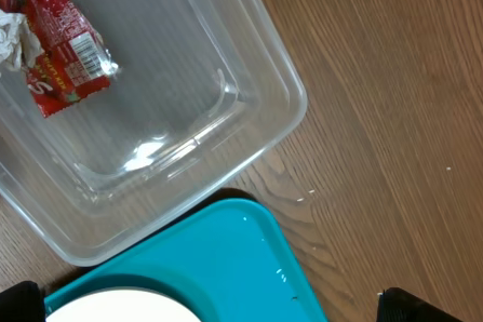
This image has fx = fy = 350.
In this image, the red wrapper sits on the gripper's left.
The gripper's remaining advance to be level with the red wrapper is 198mm.
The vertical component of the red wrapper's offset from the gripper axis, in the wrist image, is 30mm up.
